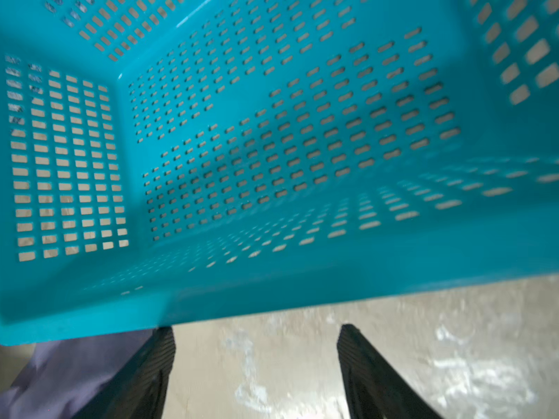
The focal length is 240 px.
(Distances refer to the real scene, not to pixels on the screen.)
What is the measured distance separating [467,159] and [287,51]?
0.131 m

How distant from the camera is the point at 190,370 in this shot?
207 mm

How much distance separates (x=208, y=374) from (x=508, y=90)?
26.8 centimetres

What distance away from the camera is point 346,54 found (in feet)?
0.523

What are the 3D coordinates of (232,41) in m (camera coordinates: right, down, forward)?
(-0.039, -0.128, 0.188)

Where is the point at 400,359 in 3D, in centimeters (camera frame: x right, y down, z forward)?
(7.3, 8.6, 15.3)

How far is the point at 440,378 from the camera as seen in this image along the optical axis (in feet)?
0.480

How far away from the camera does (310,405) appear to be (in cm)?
17.1

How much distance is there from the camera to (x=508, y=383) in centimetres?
13.7

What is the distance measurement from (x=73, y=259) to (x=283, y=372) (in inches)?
7.16

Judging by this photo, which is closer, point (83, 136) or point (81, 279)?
point (81, 279)

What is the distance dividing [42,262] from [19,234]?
0.075 ft

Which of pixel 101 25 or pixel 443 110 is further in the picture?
pixel 101 25

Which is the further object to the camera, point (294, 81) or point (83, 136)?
point (83, 136)

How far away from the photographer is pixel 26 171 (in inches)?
6.25

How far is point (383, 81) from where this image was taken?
0.497 ft

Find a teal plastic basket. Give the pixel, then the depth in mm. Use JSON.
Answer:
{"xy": [70, 163], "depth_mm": 184}

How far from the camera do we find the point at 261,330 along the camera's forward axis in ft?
0.606
